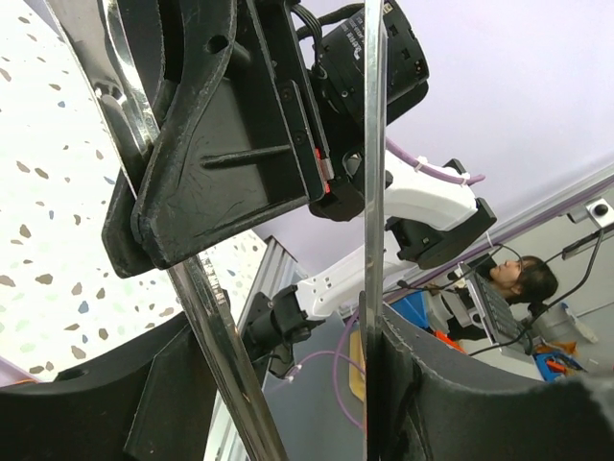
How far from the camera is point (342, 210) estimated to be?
0.29 metres

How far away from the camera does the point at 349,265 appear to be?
0.56m

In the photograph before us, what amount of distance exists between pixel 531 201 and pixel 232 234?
83.0cm

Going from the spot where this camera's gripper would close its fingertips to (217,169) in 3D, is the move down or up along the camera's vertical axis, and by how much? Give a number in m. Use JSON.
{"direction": "up", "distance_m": 0.045}

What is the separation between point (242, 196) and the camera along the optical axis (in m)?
0.13

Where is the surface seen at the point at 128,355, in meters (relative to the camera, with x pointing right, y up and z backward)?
(-0.040, -0.027, -0.081)

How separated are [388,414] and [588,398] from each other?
6.8 cm

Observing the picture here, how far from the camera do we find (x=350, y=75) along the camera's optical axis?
0.22 metres

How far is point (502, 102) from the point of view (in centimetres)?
69.1

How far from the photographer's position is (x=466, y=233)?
1.465 feet

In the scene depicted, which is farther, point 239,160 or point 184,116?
point 239,160

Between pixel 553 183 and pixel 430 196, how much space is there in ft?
1.76

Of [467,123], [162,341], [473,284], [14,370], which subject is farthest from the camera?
[473,284]

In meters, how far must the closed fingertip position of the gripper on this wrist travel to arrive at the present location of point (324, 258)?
0.81

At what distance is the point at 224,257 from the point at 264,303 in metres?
0.12

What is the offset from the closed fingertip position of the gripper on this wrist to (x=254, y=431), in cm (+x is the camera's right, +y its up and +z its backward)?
(-0.9, -3.3, 4.1)

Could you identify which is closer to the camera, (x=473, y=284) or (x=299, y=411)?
(x=299, y=411)

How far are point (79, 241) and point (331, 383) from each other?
56.1cm

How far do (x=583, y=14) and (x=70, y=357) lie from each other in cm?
89.8

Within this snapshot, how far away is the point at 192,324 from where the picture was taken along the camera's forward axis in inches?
4.02

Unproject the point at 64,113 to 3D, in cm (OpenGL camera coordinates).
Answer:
(-41.6, 20.1, -62.0)

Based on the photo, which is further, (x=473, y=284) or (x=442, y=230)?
(x=473, y=284)

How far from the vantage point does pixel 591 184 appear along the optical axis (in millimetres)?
724

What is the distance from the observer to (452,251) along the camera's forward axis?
478 mm

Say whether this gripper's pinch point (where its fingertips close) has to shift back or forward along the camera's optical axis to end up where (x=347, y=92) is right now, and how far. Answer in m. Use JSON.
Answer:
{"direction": "forward", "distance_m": 0.073}

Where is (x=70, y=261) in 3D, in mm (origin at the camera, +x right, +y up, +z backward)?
(-324, -38, -495)

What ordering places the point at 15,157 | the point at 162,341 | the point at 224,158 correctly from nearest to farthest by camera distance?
the point at 162,341
the point at 224,158
the point at 15,157
